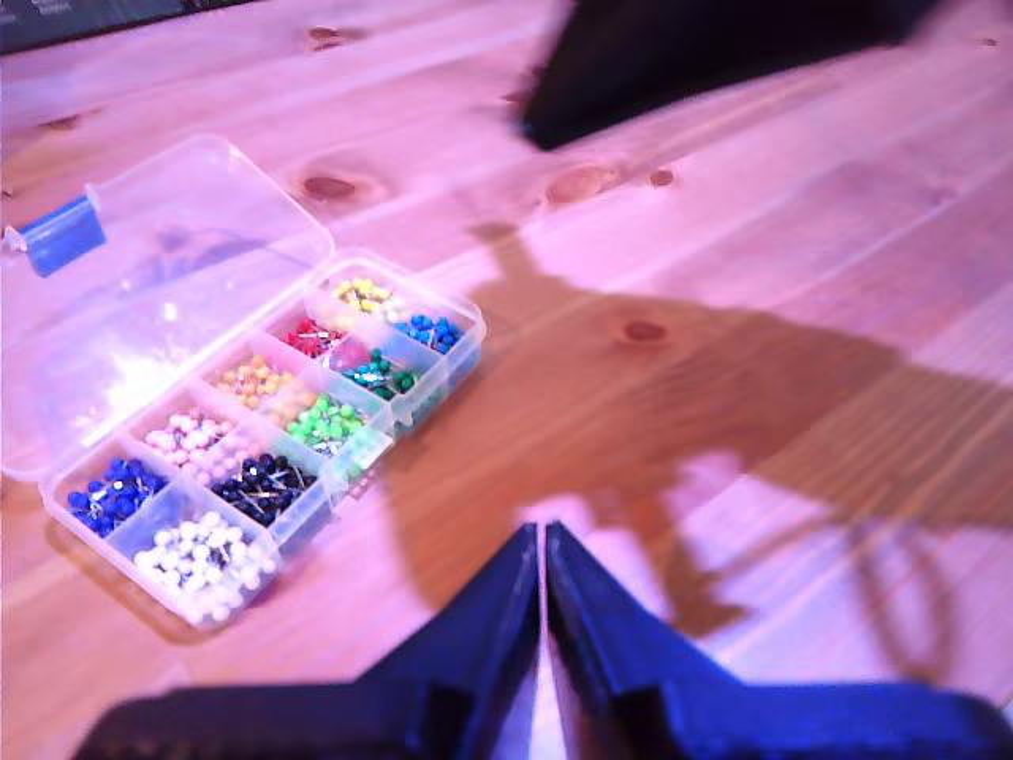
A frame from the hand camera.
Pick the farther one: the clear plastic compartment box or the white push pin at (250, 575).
The clear plastic compartment box
